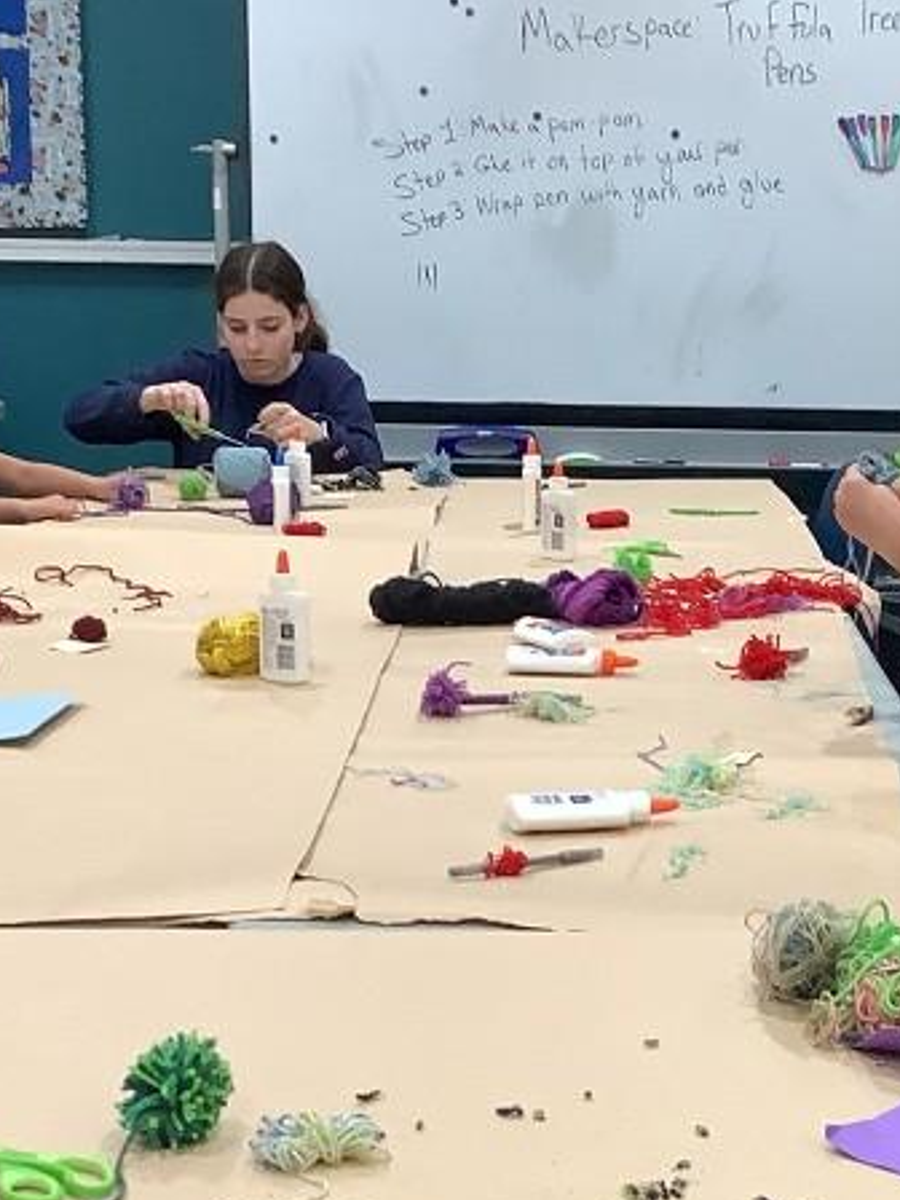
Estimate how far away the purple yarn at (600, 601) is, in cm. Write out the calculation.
Edges: (549, 602), (643, 595)
True size ≈ 12.0 cm
Size in pixels = √((643 - 549)² + (602 - 595)²) = 94 px
Focal length ≈ 1820 px
Depth = focal length · true size / size in pixels = 1820 · 12.0 / 94 = 232.3 cm
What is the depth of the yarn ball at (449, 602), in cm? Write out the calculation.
Edges: (368, 602), (553, 602)
True size ≈ 23.6 cm
Size in pixels = 553 - 368 = 185 px
Depth = focal length · true size / size in pixels = 1820 · 23.6 / 185 = 232.2 cm
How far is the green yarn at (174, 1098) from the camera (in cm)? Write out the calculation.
Edges: (175, 1031), (174, 1151)
True size ≈ 6.5 cm
Size in pixels = √((175 - 174)² + (1151 - 1031)²) = 120 px
Depth = focal length · true size / size in pixels = 1820 · 6.5 / 120 = 98.6 cm
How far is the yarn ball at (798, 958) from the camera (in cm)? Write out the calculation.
Edges: (752, 937), (854, 937)
True size ≈ 6.4 cm
Size in pixels = 854 - 752 = 102 px
Depth = focal length · true size / size in pixels = 1820 · 6.4 / 102 = 114.2 cm
